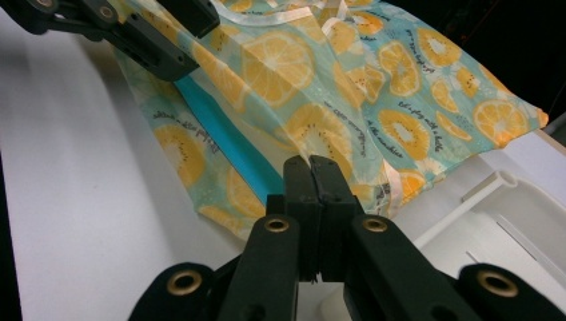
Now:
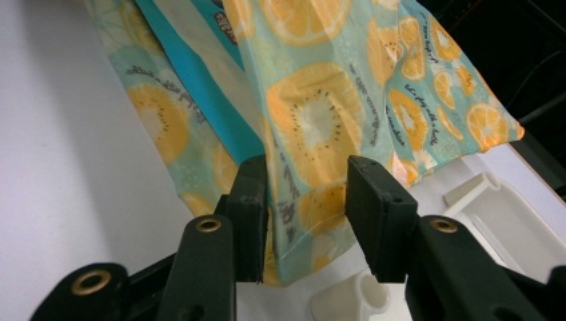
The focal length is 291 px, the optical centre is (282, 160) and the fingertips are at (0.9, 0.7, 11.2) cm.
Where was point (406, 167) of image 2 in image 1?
[407, 175]
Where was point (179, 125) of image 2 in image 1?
[196, 155]
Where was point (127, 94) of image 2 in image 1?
[154, 134]
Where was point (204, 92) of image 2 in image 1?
[218, 127]
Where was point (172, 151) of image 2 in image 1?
[191, 177]
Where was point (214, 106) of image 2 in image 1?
[226, 137]
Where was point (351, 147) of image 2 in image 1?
[342, 158]
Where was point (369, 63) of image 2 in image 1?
[341, 97]
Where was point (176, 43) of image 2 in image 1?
[193, 89]
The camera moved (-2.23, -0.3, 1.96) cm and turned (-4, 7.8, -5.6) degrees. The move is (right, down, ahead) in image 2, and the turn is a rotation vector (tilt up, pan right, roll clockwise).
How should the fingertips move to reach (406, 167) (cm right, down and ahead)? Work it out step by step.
In image 1: (407, 175)
Lens distortion: small
Without the rotation = (407, 175) rotated by (4, -7.8, 5.6) degrees = (361, 164)
Parallax in x = 361 - 406 = -45 px
Pixels from centre = 361 - 282 = 79 px
Depth = (focal length * move right - pixels from centre * move ahead) / parallax = (291 * (-2.23) - 79 * 1.96) / (-45) = (-648.93 - 154.84) / (-45) = -803.77 / (-45) = 17.9 cm
Right of the camera = (x - centre x) * depth / focal length = (406 - 282) * 17.9 / 291 = 7.6 cm
Down from the camera = (y - centre y) * depth / focal length = (167 - 160) * 17.9 / 291 = 0.4 cm
Offset = (right, down, depth) - fingertips = (7.6, 0.4, 17.9) - (0.9, 0.7, 11.2) = (6.7, -0.3, 6.7) cm
If I closed now, would that point be between the fingertips? no
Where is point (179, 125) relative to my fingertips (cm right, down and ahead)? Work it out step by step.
In image 1: (196, 155)
Lens distortion: small
Without the rotation = (196, 155) rotated by (4, -7.8, 5.6) degrees = (152, 123)
Parallax in x = 152 - 179 = -27 px
Pixels from centre = 152 - 282 = -130 px
Depth = (focal length * move right - pixels from centre * move ahead) / parallax = (291 * (-2.23) - (-130) * 1.96) / (-27) = (-648.93 - (-254.8)) / (-27) = -394.13 / (-27) = 14.6 cm
Right of the camera = (x - centre x) * depth / focal length = (179 - 282) * 14.6 / 291 = -5.2 cm
Down from the camera = (y - centre y) * depth / focal length = (125 - 160) * 14.6 / 291 = -1.8 cm
Offset = (right, down, depth) - fingertips = (-5.2, -1.8, 14.6) - (0.9, 0.7, 11.2) = (-6.1, -2.5, 3.4) cm
If I closed now, would that point be between the fingertips? no
